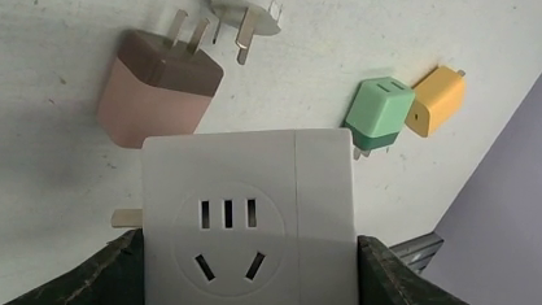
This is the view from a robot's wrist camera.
Operator: Which side should I shove the green plug at (381, 103) from, left or right, so it slides out of the frame across the closer side edge?
a: left
b: right
Robot: a
Operator: Suppose a robot must pull the green plug at (381, 103), not push it, so it ends up further off-centre in the image. Which side of the green plug at (381, 103) should the gripper hold, left or right?
a: left
b: right
Robot: b
Operator: In the picture, is moving to the yellow plug at (440, 94) from the centre a move away from or towards the left edge?
a: towards
b: away from
Robot: b
Operator: Which way does the white cube socket adapter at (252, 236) slide in the picture if it's pulled away from the yellow plug at (440, 94), right or left?
a: right
b: left
Robot: b
